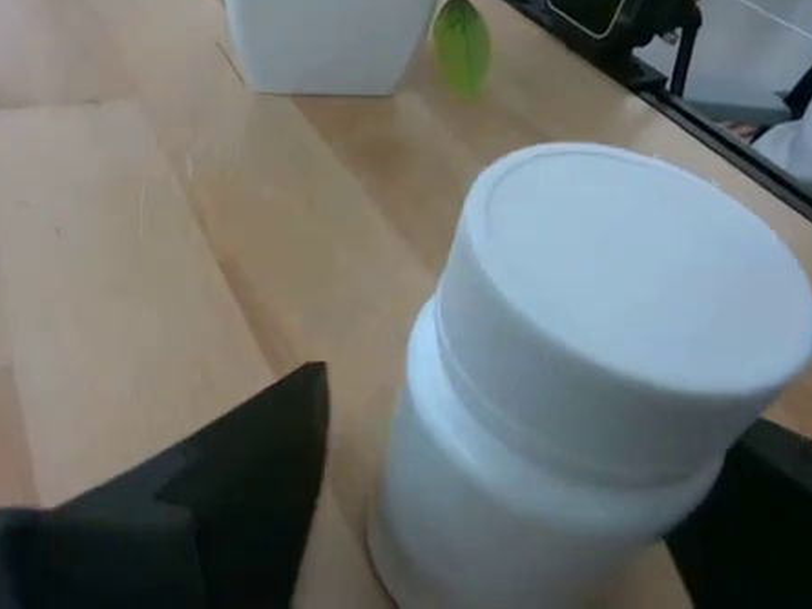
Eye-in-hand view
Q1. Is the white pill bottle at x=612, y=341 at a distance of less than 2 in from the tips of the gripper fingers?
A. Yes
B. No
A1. B. No

